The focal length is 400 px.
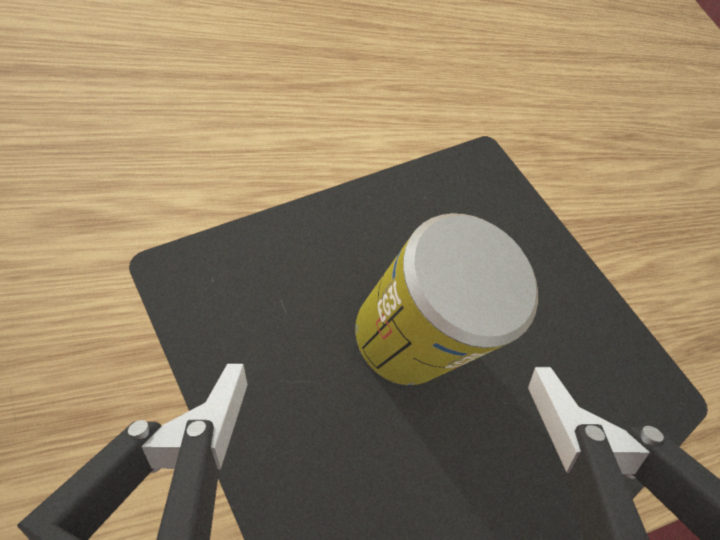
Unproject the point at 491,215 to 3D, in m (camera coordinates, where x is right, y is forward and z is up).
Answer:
(0.122, 0.367, 0.050)

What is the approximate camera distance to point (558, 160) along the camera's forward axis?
42.5 centimetres

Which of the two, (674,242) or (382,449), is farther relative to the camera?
(674,242)

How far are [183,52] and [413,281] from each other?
32.5 cm

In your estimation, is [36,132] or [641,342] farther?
[641,342]

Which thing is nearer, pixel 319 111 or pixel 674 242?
pixel 319 111

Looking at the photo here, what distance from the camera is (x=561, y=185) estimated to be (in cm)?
40.9

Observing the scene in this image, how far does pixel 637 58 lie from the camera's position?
567 mm

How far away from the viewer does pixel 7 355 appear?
0.23 meters

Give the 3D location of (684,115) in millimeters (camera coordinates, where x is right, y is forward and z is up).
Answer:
(434, 530, 206)

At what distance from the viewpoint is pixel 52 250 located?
25.9 centimetres

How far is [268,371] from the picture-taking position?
0.850ft

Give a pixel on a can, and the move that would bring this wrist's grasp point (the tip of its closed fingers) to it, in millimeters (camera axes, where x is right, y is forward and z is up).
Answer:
[446, 300], offset (31, 58, 20)

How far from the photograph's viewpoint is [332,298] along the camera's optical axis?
29.2 cm

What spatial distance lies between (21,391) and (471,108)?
443mm

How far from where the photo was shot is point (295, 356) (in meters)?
0.27

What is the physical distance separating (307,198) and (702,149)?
52.0cm

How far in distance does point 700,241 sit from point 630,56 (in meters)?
0.31
